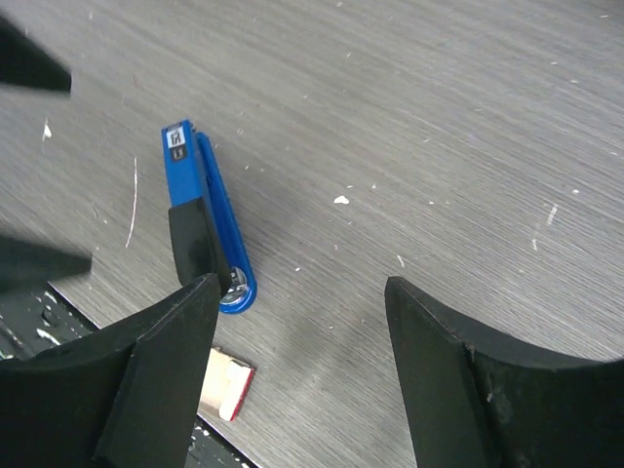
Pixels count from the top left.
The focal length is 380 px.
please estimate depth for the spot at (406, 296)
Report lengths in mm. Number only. 119
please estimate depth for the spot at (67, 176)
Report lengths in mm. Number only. 335
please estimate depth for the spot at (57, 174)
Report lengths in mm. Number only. 337
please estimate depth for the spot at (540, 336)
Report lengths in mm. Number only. 258
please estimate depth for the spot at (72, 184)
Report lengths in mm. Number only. 332
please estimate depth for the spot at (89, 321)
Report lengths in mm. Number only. 302
